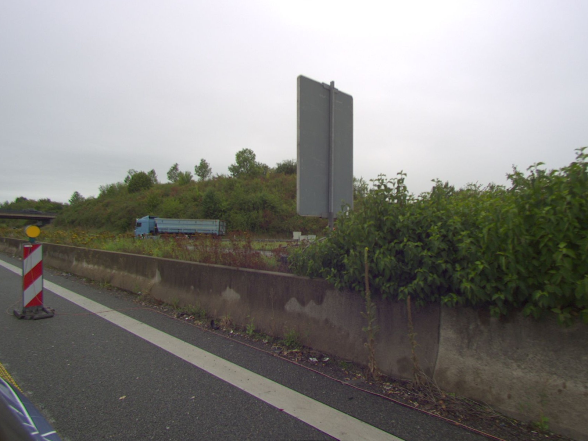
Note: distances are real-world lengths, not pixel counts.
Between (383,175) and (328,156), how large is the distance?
191 cm

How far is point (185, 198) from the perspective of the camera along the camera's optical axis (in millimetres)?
76394

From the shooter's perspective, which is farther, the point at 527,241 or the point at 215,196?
the point at 215,196

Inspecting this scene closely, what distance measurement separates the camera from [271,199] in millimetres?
66137

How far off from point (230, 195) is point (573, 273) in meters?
72.9

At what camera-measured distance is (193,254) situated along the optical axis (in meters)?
8.10

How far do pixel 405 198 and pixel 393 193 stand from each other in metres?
0.14

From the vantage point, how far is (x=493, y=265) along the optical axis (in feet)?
8.98

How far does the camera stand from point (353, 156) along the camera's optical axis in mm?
5928

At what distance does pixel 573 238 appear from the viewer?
2464mm

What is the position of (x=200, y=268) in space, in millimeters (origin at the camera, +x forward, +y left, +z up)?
(6258, 1580, -786)

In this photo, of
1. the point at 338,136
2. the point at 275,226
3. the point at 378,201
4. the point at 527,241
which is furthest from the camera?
the point at 275,226

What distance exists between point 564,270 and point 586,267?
0.33 metres

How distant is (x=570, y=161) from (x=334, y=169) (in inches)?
130

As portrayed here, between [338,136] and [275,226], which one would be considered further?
[275,226]

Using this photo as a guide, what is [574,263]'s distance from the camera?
2.54 metres

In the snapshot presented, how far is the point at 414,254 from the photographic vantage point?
3.48 m

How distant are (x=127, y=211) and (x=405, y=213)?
275 ft

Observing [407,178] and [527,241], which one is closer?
[527,241]

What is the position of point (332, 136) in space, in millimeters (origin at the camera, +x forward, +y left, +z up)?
(5641, -600, 1269)

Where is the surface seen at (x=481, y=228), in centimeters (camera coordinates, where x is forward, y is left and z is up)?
(333, -174, -7)

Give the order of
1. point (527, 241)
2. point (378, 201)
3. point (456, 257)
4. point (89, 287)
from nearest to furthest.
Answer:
point (527, 241) → point (456, 257) → point (378, 201) → point (89, 287)

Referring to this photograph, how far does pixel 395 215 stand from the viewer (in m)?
3.58
